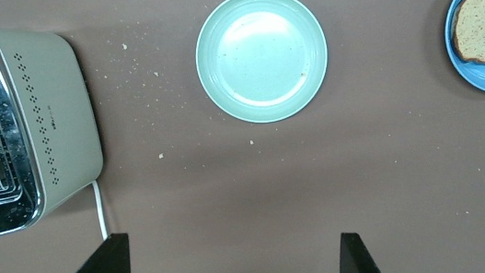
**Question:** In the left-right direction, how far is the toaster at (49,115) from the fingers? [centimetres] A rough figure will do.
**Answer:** left 26 centimetres

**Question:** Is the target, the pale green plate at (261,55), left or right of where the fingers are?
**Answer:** right

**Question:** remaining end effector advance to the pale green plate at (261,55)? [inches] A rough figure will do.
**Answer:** 16 inches

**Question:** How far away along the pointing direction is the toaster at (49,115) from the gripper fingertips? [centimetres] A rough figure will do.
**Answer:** 29 centimetres

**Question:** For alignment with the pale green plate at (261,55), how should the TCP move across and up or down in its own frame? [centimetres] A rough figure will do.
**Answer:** right 1 centimetre and up 10 centimetres

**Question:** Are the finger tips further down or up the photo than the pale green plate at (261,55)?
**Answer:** down

